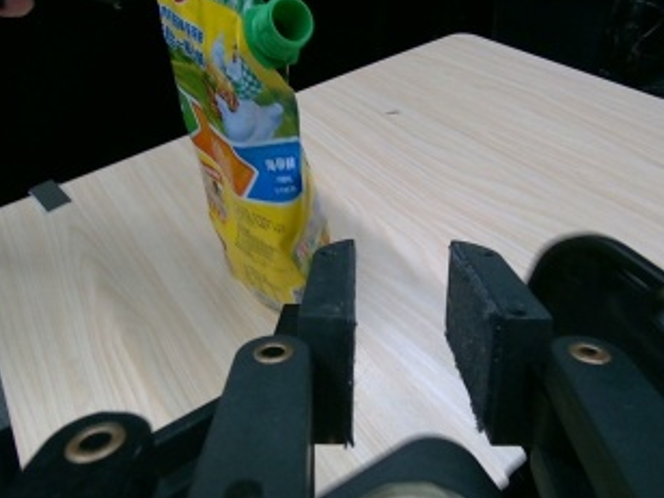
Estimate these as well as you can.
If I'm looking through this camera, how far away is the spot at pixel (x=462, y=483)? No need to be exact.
142 millimetres
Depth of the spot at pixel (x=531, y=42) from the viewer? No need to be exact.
1378 millimetres
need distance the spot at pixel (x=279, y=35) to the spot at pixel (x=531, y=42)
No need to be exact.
1471 millimetres
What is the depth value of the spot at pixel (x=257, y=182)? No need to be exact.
218 millimetres
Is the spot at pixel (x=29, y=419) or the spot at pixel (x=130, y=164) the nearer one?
the spot at pixel (x=29, y=419)
